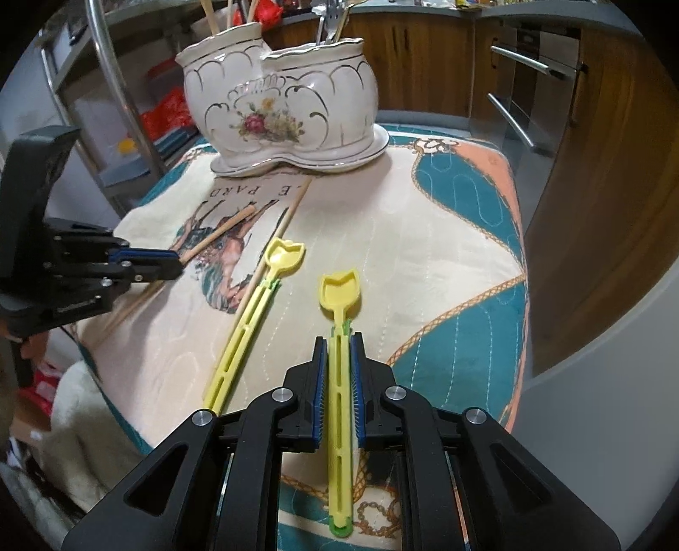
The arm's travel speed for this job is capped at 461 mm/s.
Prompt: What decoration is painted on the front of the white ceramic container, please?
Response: A floral design

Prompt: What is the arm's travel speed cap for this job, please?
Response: 461 mm/s

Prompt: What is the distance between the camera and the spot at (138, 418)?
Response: 11.3 cm

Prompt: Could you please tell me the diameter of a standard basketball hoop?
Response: A standard basketball hoop is 18 inches, or about 46 centimetres, in diameter.

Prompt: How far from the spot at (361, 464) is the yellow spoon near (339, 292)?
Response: 9.1 cm

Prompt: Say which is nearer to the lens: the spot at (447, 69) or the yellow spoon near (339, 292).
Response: the yellow spoon near (339, 292)

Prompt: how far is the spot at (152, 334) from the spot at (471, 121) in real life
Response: 167.1 cm

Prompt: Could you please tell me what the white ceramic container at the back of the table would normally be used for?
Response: Holding kitchen utensils

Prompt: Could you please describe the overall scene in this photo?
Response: A black gripper is holding a yellow and green plastic tool over a table covered with a patterned cloth, with a similar tool and some wooden sticks lying nearby. A white ceramic holder with utensils stands at the back of the table, and another black gripper is visible on the left. Wooden cabinets and a metallic appliance are in the background.

